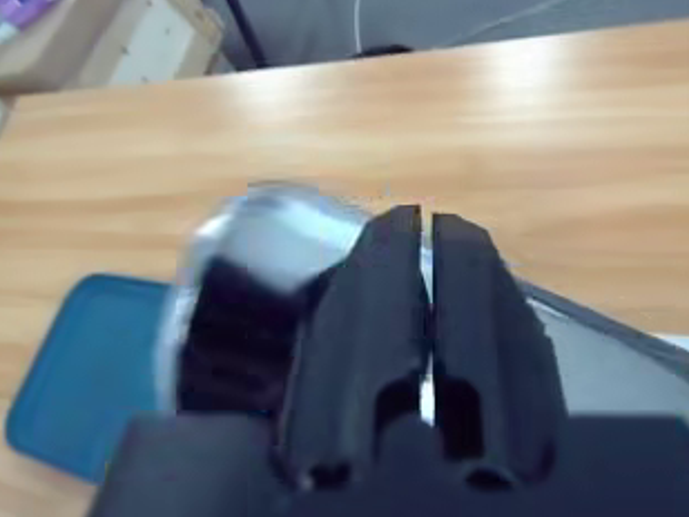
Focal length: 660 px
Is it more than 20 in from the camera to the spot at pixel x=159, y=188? yes
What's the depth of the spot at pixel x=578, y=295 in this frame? 425 mm
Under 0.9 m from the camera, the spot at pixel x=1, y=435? yes
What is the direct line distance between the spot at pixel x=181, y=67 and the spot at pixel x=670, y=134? 1219 mm
